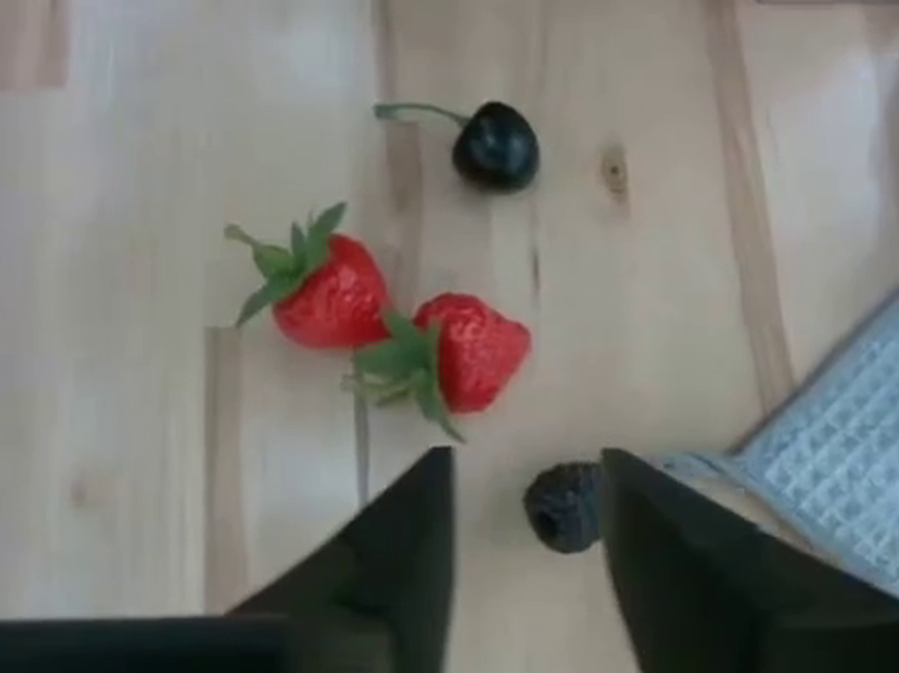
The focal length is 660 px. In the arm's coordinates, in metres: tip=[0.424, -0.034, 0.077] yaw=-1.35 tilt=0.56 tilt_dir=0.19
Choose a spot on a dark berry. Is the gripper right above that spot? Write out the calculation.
Dark berry: at (564, 505)
Spot straight below the gripper: (512, 487)
Gap right in the image ~ 0.013 m
Gap up in the image ~ -0.005 m
Image right, in the arm's axes = (cos(yaw), sin(yaw)) = (cos(-1.35), sin(-1.35)) = (0.219, -0.976)
Image up, in the arm's axes = (-sin(yaw), cos(yaw)) = (0.976, 0.219)
Move = gap right * image right + gap up * image up = 0.013 * (0.219, -0.976) + (-0.005) * (0.976, 0.219) = (-0.002, -0.014) m
Target = tip + move = (0.424, -0.034) + (-0.002, -0.014) = (0.422, -0.048) m
Length of the move = sqrt((-0.002)**2 + (-0.014)**2) = 0.014 m
Lined up (within 0.02 m)? 0.014 < 0.02, so yes
